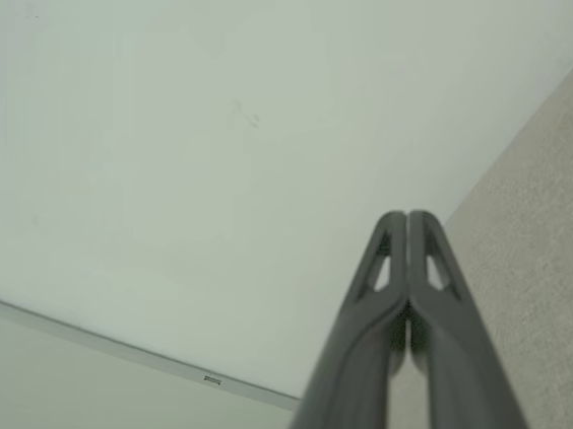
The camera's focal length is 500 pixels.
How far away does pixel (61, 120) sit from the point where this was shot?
Looks like 0.808 m.

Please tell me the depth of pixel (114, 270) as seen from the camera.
Approximately 1.014 m.

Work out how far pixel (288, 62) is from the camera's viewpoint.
Roughly 0.641 m from the viewpoint.

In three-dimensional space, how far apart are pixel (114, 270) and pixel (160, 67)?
The distance is about 0.454 m.

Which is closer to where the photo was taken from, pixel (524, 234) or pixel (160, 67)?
Going with pixel (524, 234).

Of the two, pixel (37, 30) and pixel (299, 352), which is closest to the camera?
Pixel (37, 30) is the nearer one.

